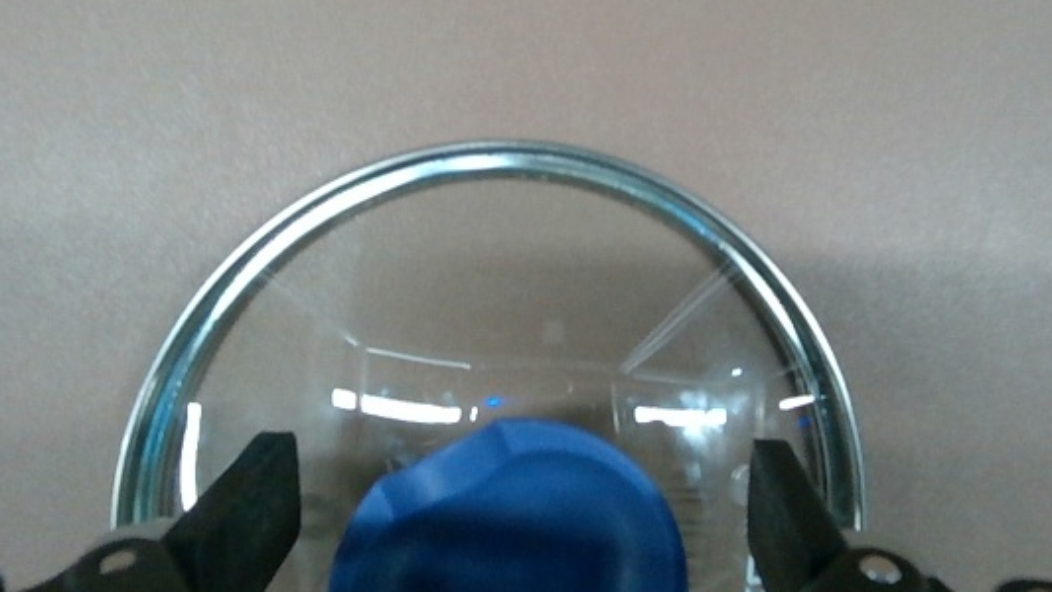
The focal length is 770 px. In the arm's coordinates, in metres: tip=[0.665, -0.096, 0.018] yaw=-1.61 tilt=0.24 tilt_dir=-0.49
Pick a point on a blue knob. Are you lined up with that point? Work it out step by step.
Blue knob: at (510, 547)
Spot straight below the gripper: (524, 483)
Error right in the picture ~ -0.004 m
Error up in the picture ~ -0.003 m
Picture right, in the arm's axes = (cos(yaw), sin(yaw)) = (cos(-1.61), sin(-1.61)) = (-0.039, -0.999)
Picture up, in the arm's axes = (-sin(yaw), cos(yaw)) = (0.999, -0.039)
Move = error right * picture right + error up * picture up = -0.004 * (-0.039, -0.999) + (-0.003) * (0.999, -0.039) = (-0.003, 0.004) m
New position = tip + move = (0.665, -0.096) + (-0.003, 0.004) = (0.662, -0.092) m
Length of the move = sqrt((-0.003)**2 + 0.004**2) = 0.005 m
Lined up (within 0.02 m)? 0.005 < 0.02, so yes
